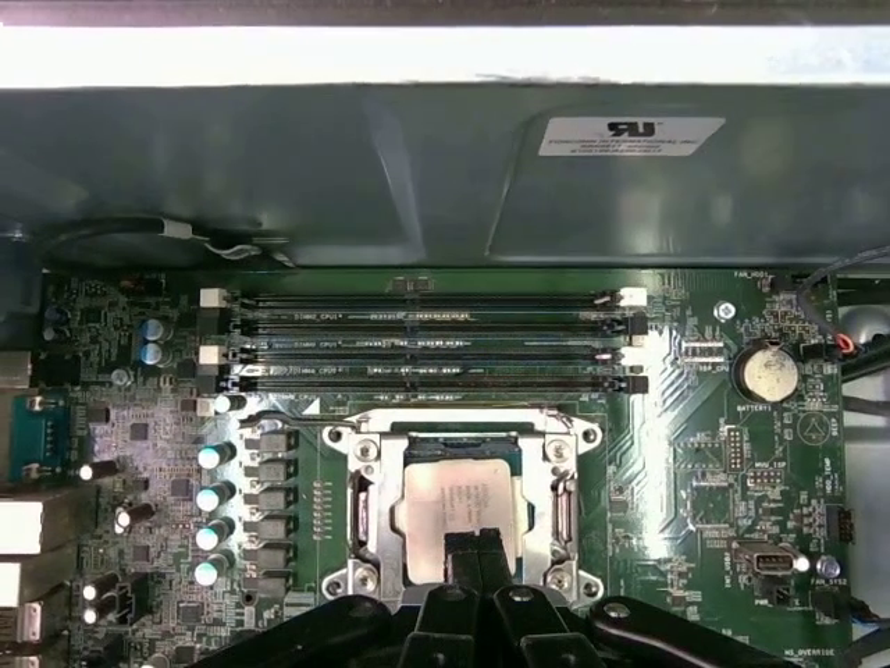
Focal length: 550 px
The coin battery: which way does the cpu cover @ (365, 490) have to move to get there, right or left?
right
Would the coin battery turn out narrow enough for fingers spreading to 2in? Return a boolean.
True
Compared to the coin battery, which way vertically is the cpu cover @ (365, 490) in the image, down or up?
down
